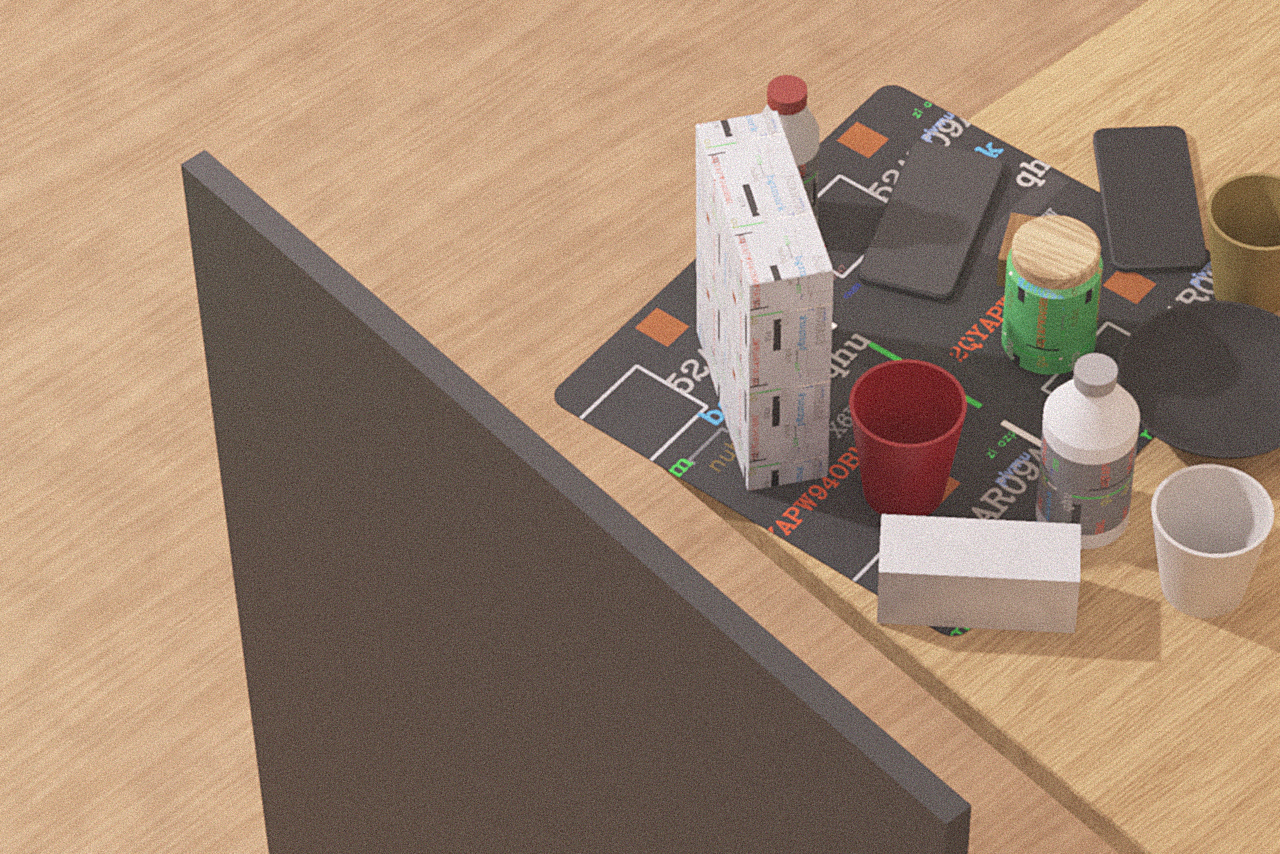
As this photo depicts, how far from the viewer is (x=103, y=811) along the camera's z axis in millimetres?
3940

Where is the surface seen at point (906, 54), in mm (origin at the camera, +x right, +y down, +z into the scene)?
(271, -378, 4557)

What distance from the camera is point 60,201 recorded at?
4.435 meters

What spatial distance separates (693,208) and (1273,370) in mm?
1182

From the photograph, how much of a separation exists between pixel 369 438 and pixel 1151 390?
70.2cm

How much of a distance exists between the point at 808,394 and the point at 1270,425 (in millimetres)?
357

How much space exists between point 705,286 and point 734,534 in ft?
2.862

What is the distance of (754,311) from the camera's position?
3122 millimetres

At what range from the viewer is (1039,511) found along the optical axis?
323.3cm

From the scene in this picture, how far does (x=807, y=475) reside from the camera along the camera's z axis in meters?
3.268

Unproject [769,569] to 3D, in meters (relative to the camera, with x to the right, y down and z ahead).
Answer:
(0.119, 0.131, 4.112)

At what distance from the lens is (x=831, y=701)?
2.593 m

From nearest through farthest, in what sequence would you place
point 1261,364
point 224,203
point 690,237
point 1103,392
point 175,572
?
point 224,203, point 1103,392, point 1261,364, point 175,572, point 690,237

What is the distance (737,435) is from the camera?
3.268 metres

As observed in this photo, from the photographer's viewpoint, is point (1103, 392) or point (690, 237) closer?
point (1103, 392)

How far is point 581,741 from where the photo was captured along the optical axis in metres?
2.873

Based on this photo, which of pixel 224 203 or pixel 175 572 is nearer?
pixel 224 203
